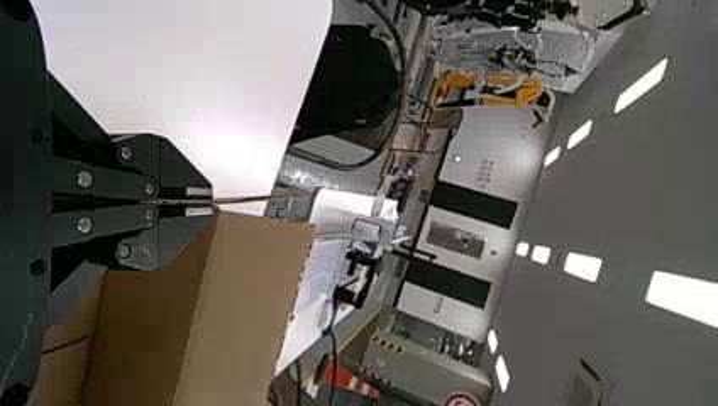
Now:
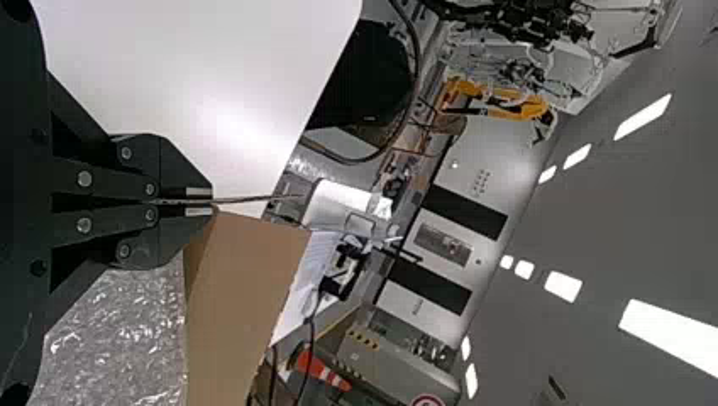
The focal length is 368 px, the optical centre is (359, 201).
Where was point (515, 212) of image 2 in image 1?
[525, 198]
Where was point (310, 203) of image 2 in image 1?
[312, 213]
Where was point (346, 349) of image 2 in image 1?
[371, 356]
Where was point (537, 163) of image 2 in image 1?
[540, 146]
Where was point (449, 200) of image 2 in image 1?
[456, 194]
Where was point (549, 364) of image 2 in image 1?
[576, 348]
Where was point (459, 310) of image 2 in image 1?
[481, 303]
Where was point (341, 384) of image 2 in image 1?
[370, 392]
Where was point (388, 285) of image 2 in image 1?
[406, 286]
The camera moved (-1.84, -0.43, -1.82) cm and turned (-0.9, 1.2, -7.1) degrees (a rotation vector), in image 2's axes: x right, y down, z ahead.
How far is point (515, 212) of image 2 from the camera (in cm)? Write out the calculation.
In image 1: (525, 198)
Lens distortion: small
With the camera's turn undone = (525, 198) rotated by (0.9, -1.2, 7.1) degrees = (515, 212)
Parallax in x = 515 - 515 = 0 px, too small to triangulate
Depth by eye ~ 915.5 cm
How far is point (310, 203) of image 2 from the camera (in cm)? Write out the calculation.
In image 1: (312, 213)
Lens distortion: small
With the camera's turn undone = (312, 213) rotated by (0.9, -1.2, 7.1) degrees = (303, 201)
Parallax in x = 303 - 310 = -7 px, too small to triangulate
Depth by eye ~ 104.9 cm
